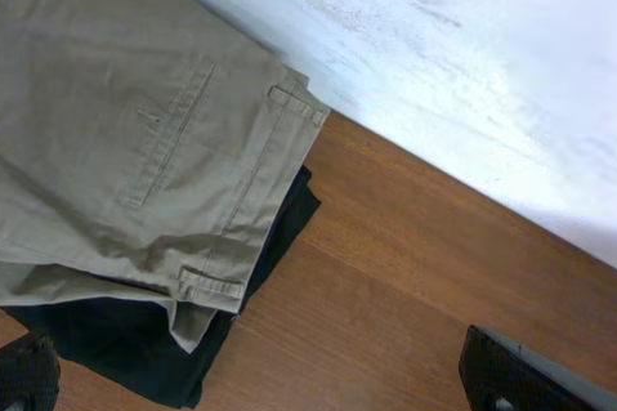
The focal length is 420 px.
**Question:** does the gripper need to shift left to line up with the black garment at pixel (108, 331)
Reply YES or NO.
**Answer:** YES

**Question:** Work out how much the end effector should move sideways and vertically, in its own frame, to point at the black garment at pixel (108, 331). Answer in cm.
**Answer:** left by 12.3, down by 16.8

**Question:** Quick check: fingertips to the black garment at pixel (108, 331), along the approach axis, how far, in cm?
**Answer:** 18.4

